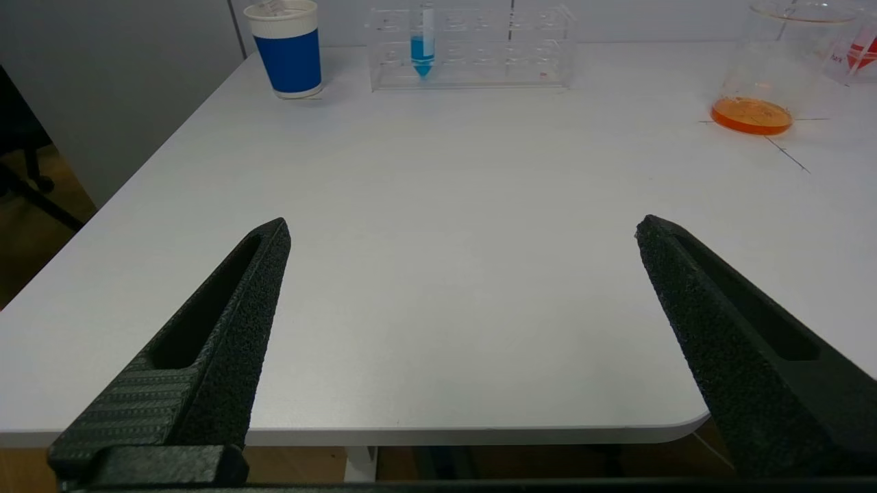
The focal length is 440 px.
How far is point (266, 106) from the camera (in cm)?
51.1
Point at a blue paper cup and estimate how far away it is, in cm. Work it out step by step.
Pixel: (297, 77)
Opposite edges: (259, 50), (318, 47)
Size in the image = √((318 - 259)² + (50 - 47)²) = 59 px
Physical size ≈ 6.5 cm
Depth = focal length × physical size / size in the image = 440 × 6.5 / 59 = 48.5 cm
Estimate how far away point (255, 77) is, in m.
0.58
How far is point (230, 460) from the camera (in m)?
0.06
